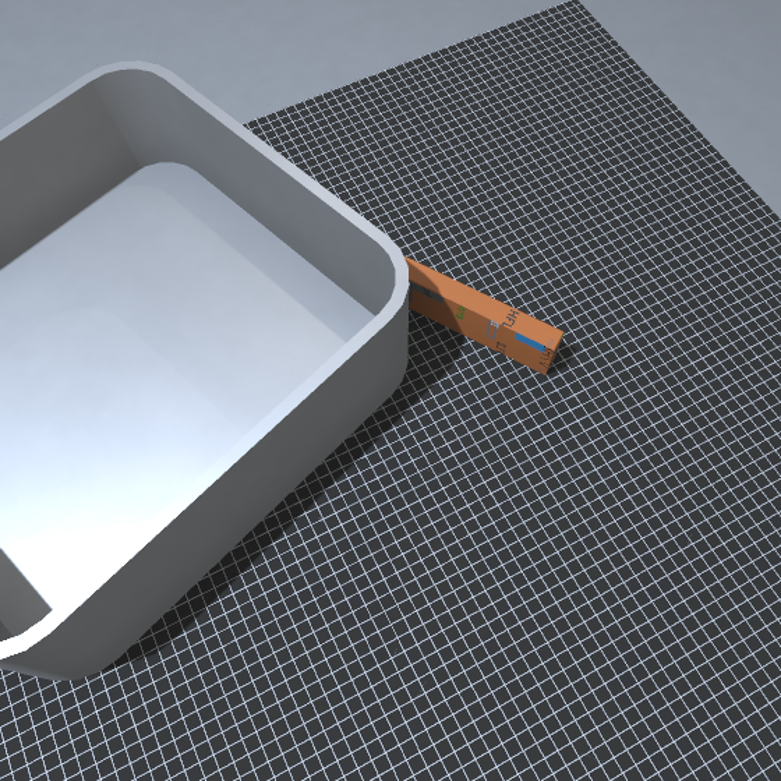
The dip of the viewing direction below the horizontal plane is 64°.
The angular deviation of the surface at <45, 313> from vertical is 90°.
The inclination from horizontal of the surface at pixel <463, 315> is 89°.
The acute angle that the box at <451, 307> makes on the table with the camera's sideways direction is 30°.
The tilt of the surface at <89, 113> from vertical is 0°.
